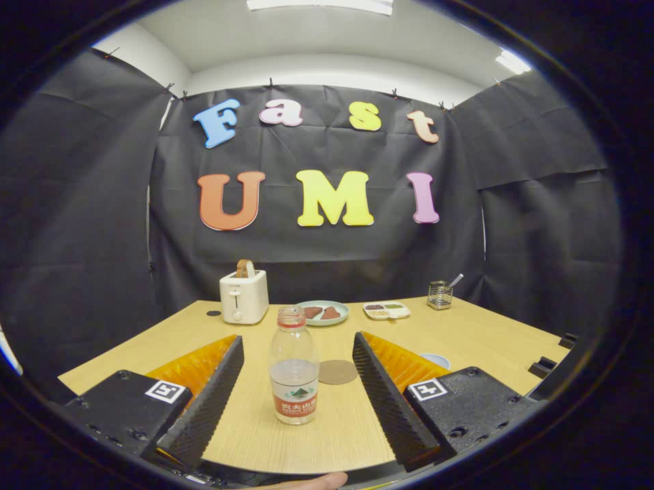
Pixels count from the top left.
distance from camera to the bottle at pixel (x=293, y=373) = 20.0 centimetres.
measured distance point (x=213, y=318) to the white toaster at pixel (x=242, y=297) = 16.8 centimetres.
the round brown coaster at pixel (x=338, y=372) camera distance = 36.1 centimetres.
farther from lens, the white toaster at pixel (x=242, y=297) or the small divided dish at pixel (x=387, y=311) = The small divided dish.
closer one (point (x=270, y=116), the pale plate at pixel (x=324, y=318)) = The pale plate at pixel (x=324, y=318).
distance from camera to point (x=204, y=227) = 85.9 centimetres.
